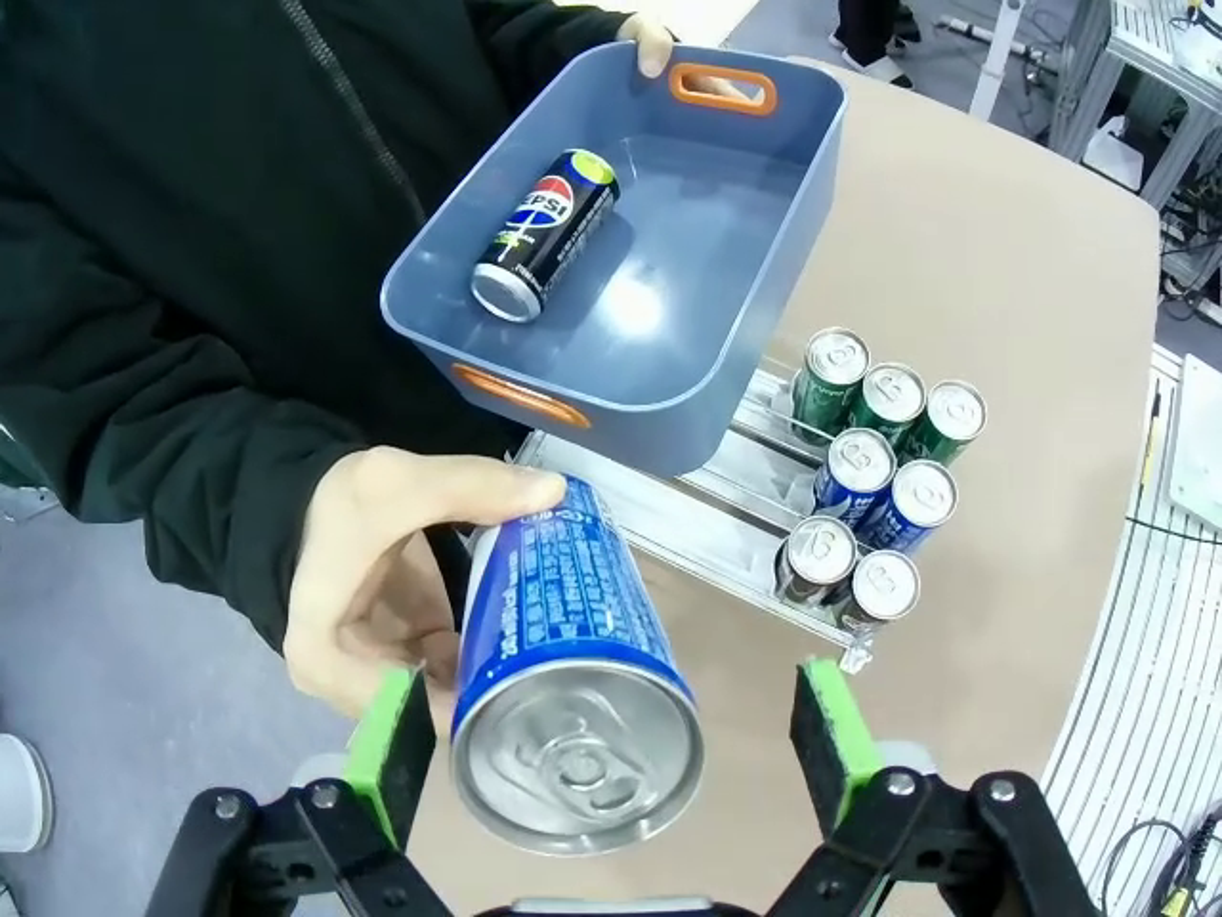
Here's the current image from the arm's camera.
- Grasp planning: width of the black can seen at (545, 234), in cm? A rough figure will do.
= 4
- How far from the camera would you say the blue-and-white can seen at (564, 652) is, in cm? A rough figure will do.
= 14
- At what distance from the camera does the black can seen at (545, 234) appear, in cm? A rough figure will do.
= 40
